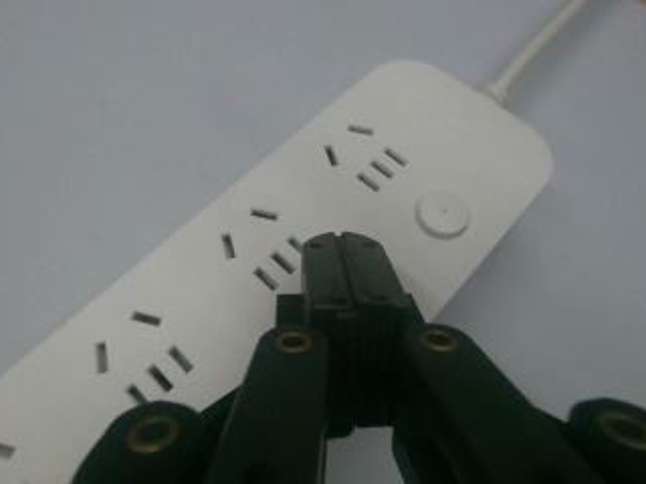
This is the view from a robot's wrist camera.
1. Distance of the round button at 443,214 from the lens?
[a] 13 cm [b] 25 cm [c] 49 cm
[a]
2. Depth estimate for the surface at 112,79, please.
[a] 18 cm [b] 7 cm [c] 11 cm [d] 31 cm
[a]
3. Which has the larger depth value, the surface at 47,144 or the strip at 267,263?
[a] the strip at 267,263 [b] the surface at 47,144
[b]
